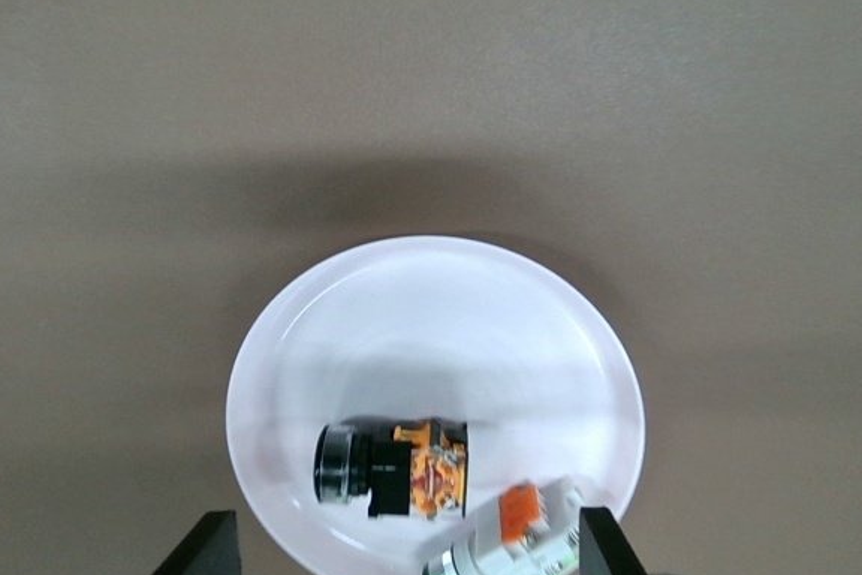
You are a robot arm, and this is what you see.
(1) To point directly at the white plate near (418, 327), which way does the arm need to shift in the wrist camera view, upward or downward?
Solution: Should be up.
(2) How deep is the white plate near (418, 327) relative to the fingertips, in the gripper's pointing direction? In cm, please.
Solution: Something like 10.0cm.
